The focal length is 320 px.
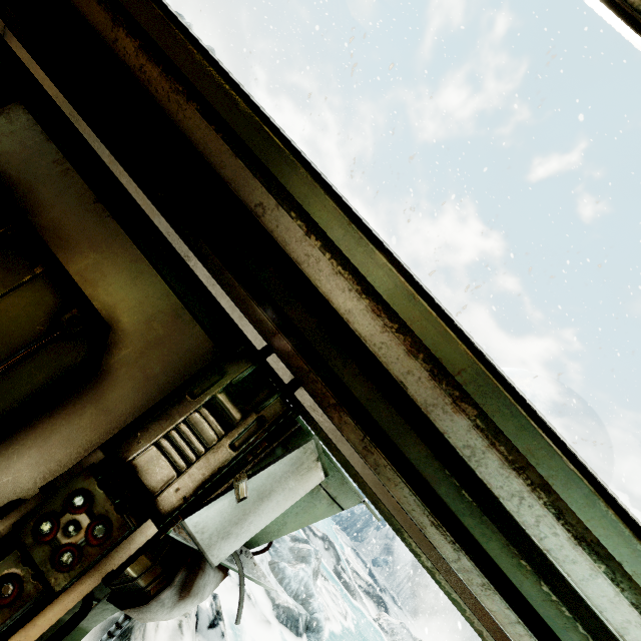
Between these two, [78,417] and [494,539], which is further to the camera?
[78,417]

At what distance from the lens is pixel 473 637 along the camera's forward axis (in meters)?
34.0

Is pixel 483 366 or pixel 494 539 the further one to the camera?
pixel 494 539

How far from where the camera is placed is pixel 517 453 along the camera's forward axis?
2.78ft

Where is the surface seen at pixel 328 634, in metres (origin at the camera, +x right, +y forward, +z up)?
(0.28, 11.94, -11.70)

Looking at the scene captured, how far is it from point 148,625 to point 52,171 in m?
5.24

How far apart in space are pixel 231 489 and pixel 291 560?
1387cm

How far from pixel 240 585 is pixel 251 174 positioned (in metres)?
1.76

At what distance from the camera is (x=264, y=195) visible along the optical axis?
0.98 m

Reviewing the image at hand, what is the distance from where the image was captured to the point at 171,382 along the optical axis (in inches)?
44.3

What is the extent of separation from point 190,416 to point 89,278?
660 millimetres

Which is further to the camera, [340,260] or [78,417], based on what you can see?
[78,417]

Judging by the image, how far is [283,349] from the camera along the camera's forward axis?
1106 mm

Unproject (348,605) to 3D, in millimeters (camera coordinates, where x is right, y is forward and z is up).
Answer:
(1539, 17906, -15920)

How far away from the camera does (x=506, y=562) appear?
94 centimetres

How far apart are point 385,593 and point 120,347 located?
38680mm

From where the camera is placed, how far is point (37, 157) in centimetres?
126

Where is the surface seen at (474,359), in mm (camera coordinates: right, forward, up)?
(401, 835, -100)

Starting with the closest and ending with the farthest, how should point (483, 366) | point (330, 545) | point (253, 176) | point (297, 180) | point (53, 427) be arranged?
1. point (483, 366)
2. point (297, 180)
3. point (253, 176)
4. point (53, 427)
5. point (330, 545)

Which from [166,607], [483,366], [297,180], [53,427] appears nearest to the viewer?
[483,366]

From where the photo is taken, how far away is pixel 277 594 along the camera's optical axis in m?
9.75

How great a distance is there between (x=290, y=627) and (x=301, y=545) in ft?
14.0

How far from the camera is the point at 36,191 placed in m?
1.23
